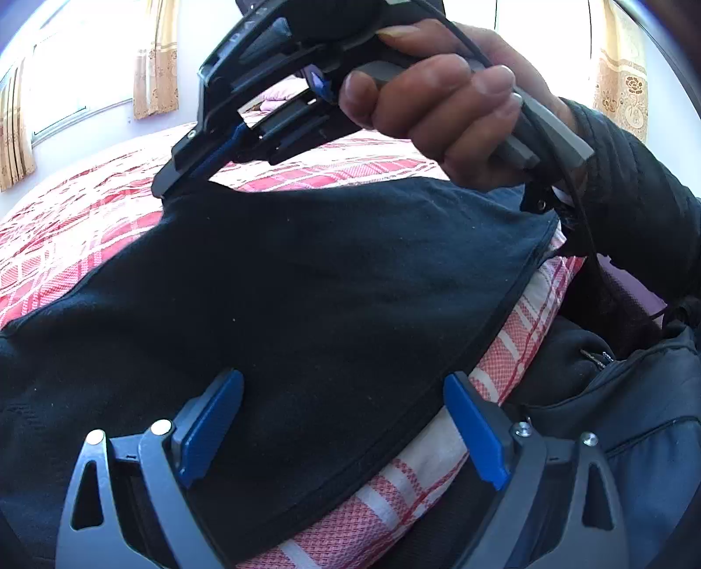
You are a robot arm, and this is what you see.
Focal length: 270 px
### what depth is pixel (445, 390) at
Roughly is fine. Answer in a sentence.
From the viewpoint of this photo, pixel (445, 390) is 11 cm away.

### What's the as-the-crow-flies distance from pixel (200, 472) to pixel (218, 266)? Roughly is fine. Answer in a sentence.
Measured point to point, pixel (200, 472) and pixel (218, 266) are 10 cm apart.

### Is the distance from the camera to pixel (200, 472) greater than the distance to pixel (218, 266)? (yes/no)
no

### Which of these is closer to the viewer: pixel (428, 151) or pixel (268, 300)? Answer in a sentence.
When pixel (428, 151) and pixel (268, 300) are compared by distance to the camera, the closer is pixel (428, 151).

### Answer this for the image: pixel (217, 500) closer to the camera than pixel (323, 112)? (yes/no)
yes

